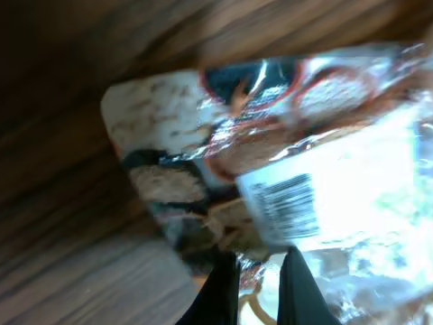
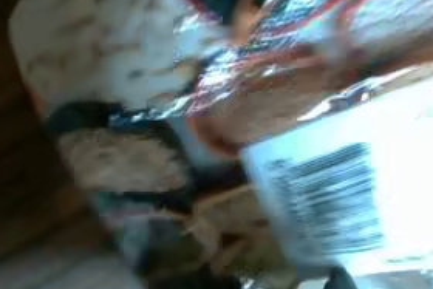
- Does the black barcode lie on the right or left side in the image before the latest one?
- Right
